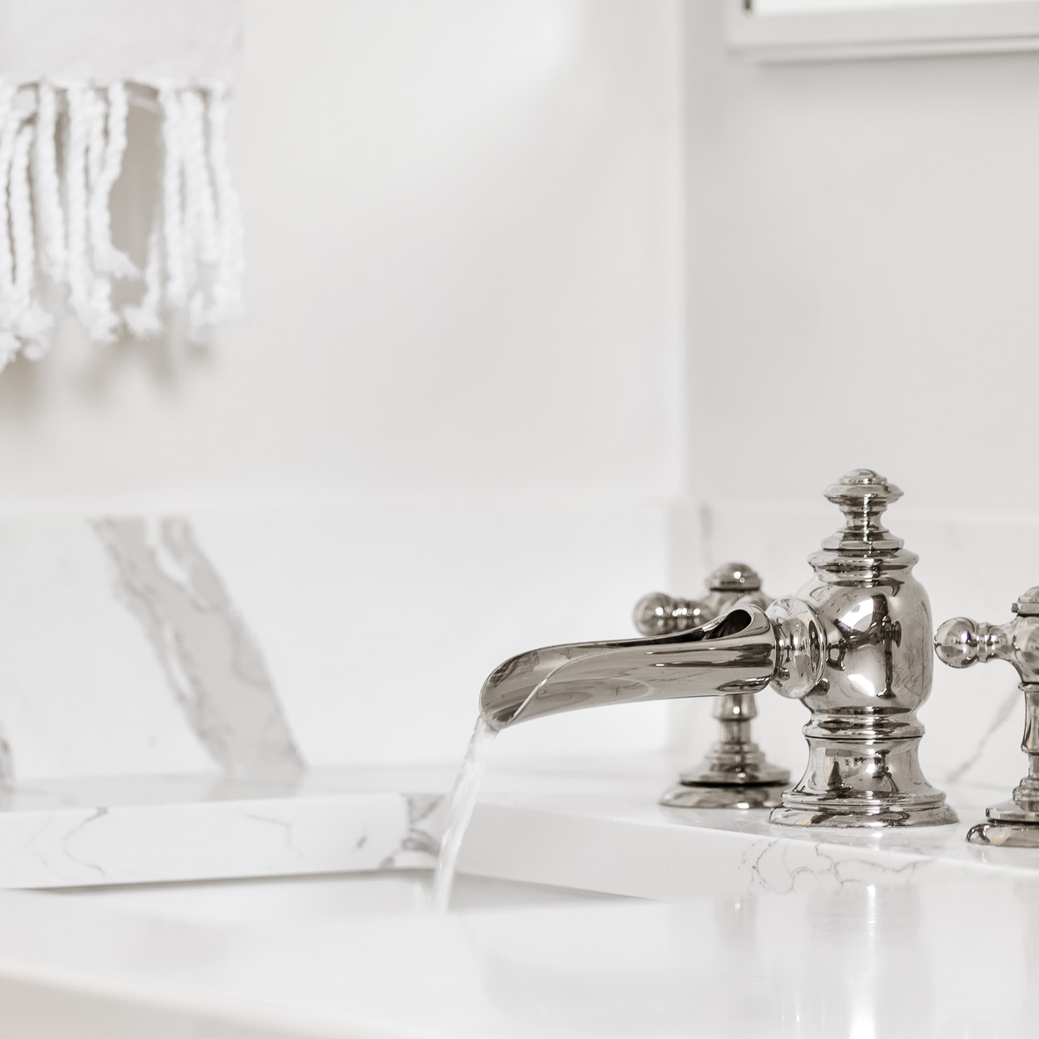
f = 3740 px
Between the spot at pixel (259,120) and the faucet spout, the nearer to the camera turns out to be the faucet spout.
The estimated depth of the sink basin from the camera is 5.2 feet.
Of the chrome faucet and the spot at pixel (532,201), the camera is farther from the spot at pixel (532,201).
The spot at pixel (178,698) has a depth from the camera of 5.5 feet.
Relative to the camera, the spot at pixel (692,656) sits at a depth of 4.9 feet.
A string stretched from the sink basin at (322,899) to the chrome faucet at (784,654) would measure 0.8 feet.
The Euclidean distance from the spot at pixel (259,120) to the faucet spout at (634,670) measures 1.2 feet.
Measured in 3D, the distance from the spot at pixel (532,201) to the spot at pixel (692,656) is 1.1 feet.
